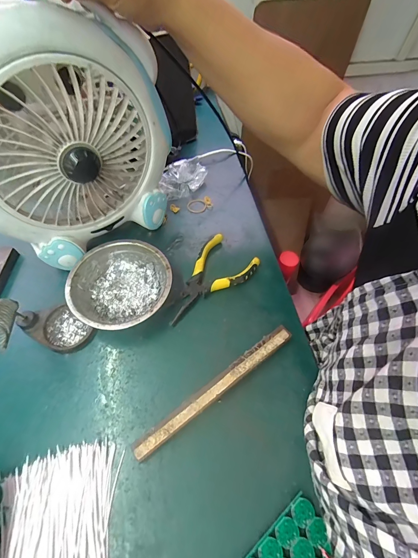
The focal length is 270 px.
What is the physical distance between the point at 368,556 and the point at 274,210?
2.848 feet

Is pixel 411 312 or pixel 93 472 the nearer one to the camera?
pixel 411 312

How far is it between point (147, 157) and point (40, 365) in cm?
29.1

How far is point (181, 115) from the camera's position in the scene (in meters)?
0.562

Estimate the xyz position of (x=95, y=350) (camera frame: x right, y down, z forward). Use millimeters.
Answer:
(-140, 89, 340)

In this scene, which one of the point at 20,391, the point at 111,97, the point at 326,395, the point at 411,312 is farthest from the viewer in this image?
the point at 20,391

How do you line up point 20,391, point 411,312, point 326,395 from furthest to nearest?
1. point 20,391
2. point 326,395
3. point 411,312

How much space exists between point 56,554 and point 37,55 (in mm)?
427

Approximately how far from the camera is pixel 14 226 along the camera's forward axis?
1.039 feet

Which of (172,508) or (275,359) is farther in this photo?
(275,359)

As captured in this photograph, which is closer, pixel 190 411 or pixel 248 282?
pixel 190 411

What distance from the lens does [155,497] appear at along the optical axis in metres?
0.268

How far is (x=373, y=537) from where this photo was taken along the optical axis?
0.589 feet

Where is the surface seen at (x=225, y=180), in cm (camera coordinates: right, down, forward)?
(2.9, -17.9, 49.7)

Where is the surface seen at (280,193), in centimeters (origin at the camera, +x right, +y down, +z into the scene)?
(21.9, -26.2, 84.4)

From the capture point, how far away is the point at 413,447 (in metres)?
0.185

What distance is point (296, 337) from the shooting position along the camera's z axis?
348 millimetres

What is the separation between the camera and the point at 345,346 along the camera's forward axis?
9.23 inches

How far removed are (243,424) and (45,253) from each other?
1.049 feet

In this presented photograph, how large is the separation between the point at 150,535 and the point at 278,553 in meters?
0.117

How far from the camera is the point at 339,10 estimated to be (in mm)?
506

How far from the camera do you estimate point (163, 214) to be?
424mm

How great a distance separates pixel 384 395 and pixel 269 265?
0.245m
